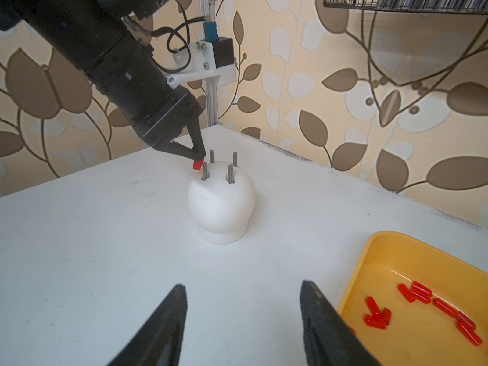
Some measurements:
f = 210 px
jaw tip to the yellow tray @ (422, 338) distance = 30.0 cm
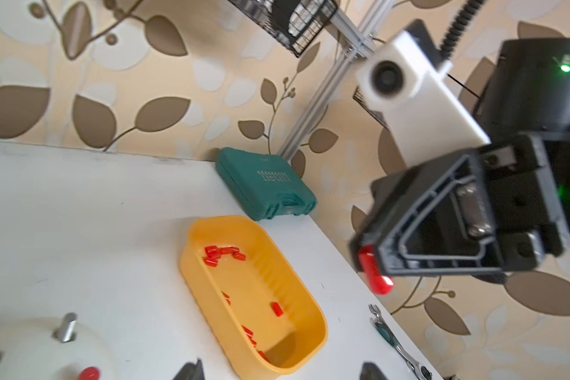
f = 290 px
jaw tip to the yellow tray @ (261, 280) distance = 42.9 cm
